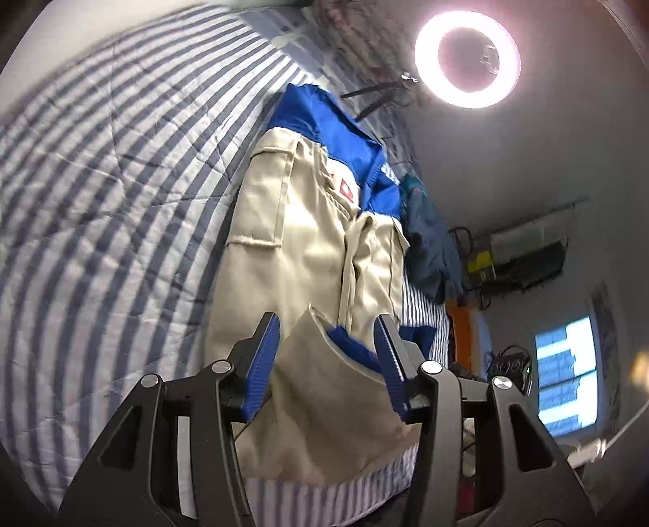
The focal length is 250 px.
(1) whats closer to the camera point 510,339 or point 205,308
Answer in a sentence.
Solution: The closer one is point 205,308.
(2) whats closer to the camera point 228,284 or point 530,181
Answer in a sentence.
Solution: The closer one is point 228,284.
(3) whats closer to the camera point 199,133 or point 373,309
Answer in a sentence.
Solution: The closer one is point 199,133.
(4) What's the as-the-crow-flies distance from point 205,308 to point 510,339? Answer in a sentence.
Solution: I'd say 361.6 cm.
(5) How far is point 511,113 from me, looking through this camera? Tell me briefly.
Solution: About 113.5 cm.
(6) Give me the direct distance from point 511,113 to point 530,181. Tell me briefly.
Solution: Just about 68.4 cm.
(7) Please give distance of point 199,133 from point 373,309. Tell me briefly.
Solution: approx 27.8 cm
